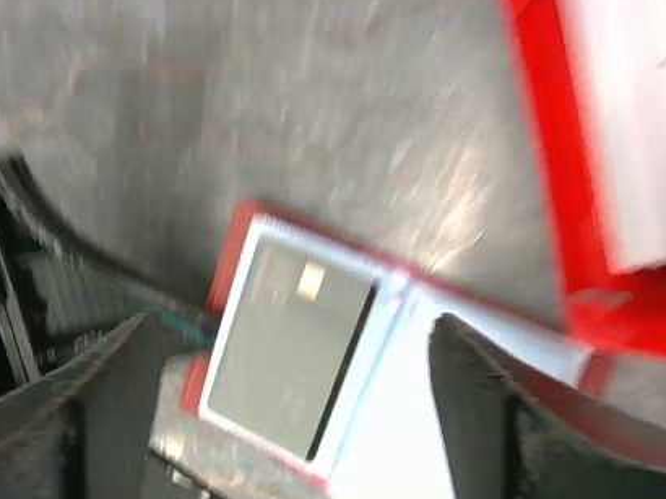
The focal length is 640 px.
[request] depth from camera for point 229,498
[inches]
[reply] About 12 in from the camera.
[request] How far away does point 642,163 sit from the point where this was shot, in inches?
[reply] Looks like 6 in.
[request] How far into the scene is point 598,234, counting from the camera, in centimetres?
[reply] Roughly 18 cm.
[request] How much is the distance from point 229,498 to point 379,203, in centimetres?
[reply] Just about 16 cm.
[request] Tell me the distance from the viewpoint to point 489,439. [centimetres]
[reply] I'd say 11 cm.
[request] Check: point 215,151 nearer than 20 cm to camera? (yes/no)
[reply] no
